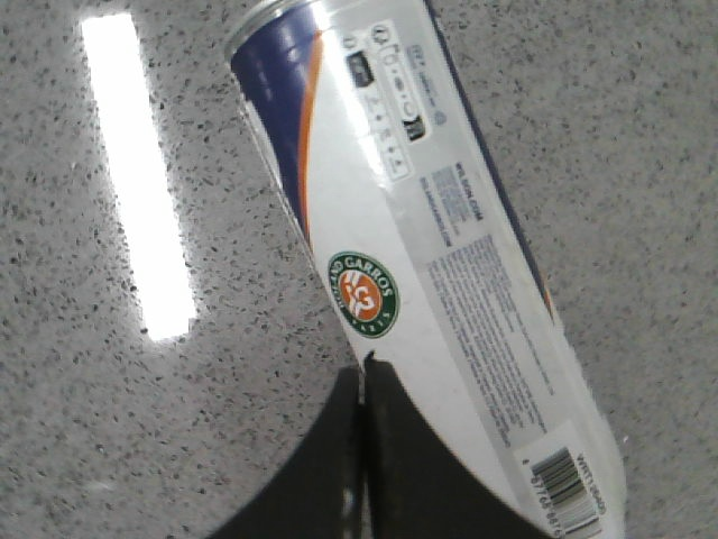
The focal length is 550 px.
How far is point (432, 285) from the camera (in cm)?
13.1
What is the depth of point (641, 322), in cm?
26.8
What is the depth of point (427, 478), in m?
0.07
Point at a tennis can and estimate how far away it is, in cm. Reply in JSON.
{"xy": [355, 106], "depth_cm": 12.6}
